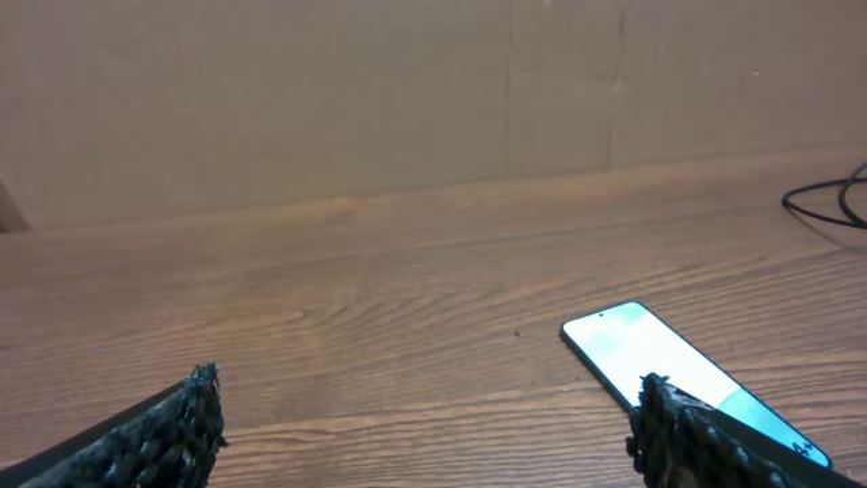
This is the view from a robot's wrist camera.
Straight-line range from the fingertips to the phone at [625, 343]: 272 mm.
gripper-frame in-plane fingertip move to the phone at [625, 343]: 141 mm right; 136 mm down.
